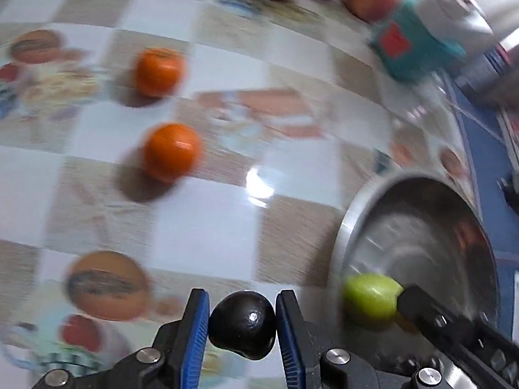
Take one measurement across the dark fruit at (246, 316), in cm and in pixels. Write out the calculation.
True span ≈ 2.6 cm
Endpoints: (233, 352), (256, 292)
Apparent span = √((256 - 233)² + (352 - 292)²) = 64 px
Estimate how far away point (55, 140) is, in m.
0.17
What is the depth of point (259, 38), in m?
0.25
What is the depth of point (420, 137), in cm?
29.1
